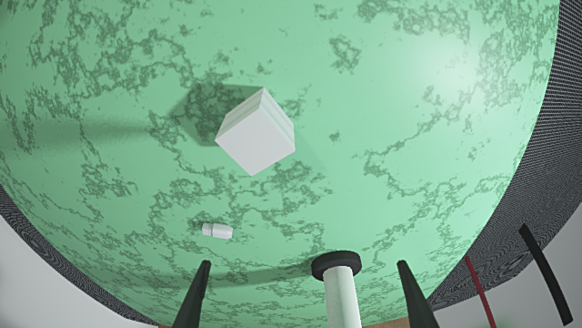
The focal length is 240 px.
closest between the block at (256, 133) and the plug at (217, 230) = the block
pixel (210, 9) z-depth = 6.2 inches
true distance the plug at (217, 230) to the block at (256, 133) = 7.3 inches
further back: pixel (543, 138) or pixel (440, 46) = pixel (543, 138)
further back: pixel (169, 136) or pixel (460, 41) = pixel (169, 136)
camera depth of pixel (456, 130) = 9.1 inches
